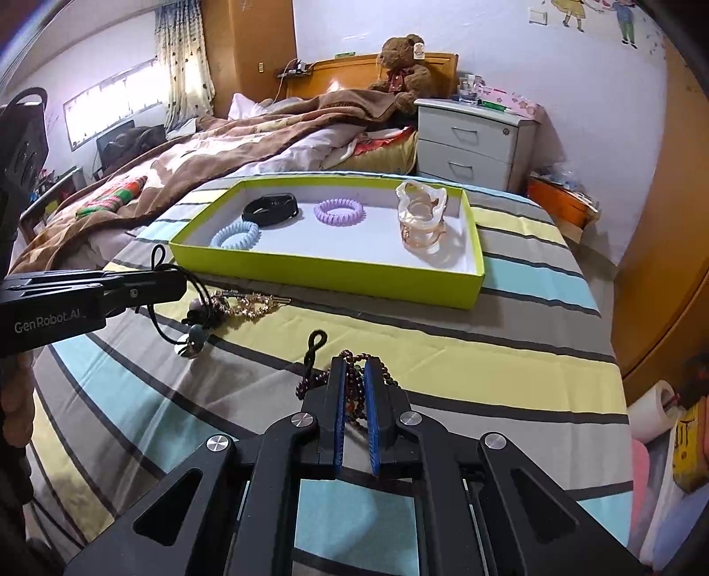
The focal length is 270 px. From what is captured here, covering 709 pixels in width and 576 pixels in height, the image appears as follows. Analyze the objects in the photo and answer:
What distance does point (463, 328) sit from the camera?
0.571 ft

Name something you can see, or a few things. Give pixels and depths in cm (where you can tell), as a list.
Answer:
- lime-green tray (324,275): 19.3 cm
- gold chain (253,306)
- dark bead bracelet (310,381)
- black hair tie (153,319)

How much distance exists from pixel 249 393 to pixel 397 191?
0.21 meters

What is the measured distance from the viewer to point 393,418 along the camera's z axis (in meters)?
0.08

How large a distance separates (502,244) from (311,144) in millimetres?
654

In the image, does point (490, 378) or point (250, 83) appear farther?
point (250, 83)

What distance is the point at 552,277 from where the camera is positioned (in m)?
0.20

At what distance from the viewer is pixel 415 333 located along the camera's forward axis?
6.86 inches

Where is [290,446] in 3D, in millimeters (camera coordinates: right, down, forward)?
(-17, 40, 65)

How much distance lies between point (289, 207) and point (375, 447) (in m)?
0.26

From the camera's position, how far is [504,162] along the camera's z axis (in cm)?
72.3

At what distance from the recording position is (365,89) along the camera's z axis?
94.2 cm

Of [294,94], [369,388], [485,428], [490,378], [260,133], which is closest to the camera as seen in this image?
[369,388]

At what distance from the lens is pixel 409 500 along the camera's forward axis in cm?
10.3

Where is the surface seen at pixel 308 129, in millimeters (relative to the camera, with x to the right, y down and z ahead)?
(-138, -526, 727)

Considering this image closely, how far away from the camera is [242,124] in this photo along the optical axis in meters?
1.18

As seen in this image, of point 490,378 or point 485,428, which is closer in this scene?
point 485,428
